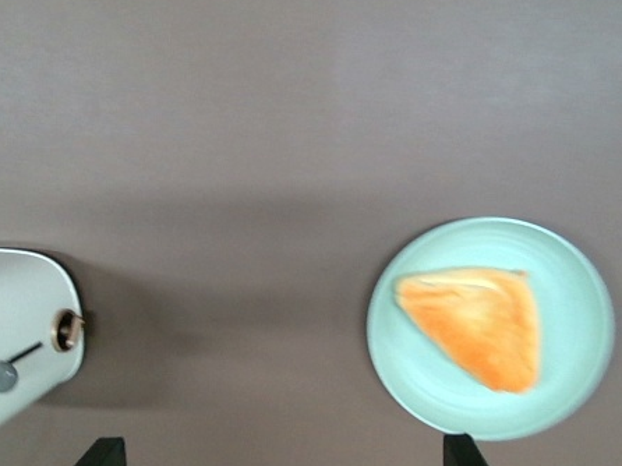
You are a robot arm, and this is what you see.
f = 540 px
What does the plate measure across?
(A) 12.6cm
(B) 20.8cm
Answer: (B)
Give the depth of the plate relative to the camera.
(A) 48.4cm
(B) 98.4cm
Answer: (A)
